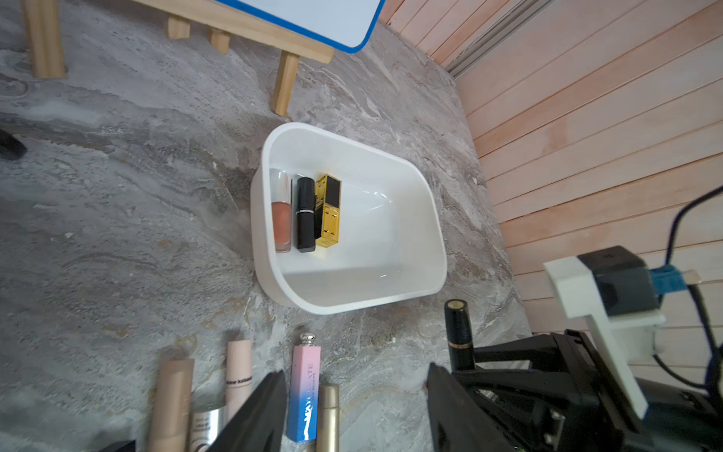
Input: Measure how far the beige tube at (171, 407) and pixel (224, 247) are from each other. Reply in plain English.
Output: Somewhere around 11.2 cm.
Input: Measure how far pixel (290, 356) and pixel (399, 183) are from each other. Reply in plain English.
Output: Somewhere around 24.2 cm.
Input: Measure how far pixel (172, 139) and pixel (99, 355) are from each other. Reply in plain English.
Output: Somewhere around 16.0 cm.
Input: Measure how far pixel (101, 315) and pixel (234, 367) are from each other. Reply in plain English.
Output: Somewhere around 9.2 cm.
Input: How far does the camera sit from the beige tube at (171, 407)? Reply in plain English.
Output: 17.0 cm, roughly.
Input: What's the depth of pixel (290, 356) in this frame? Reply in plain English.
Output: 23.4 cm.
Input: which is deeper pixel (99, 355) or pixel (224, 247)
Reply in plain English.
Output: I'd go with pixel (224, 247).
